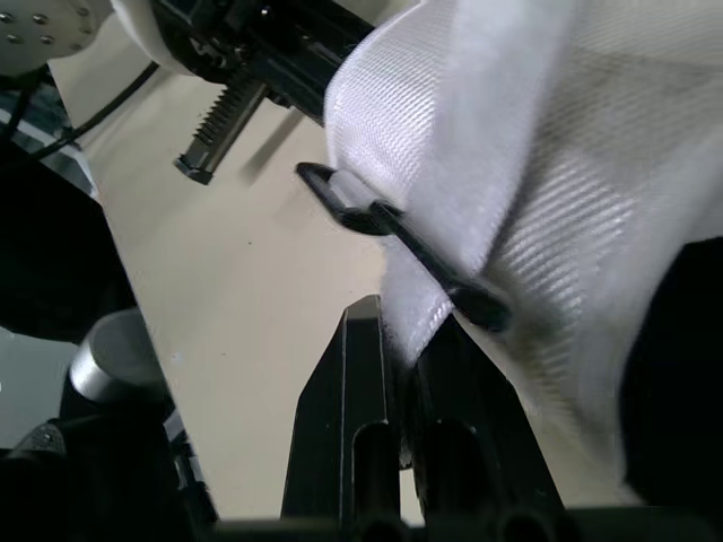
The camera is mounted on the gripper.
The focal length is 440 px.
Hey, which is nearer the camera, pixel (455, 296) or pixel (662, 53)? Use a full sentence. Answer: Of pixel (455, 296) and pixel (662, 53), nearest the camera position is pixel (455, 296).
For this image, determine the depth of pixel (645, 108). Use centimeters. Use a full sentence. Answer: From the look of it, pixel (645, 108) is 7.3 cm from the camera.
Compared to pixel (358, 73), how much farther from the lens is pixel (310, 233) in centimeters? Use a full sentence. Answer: Pixel (310, 233) is more remote from the camera than pixel (358, 73) by 4.5 cm.
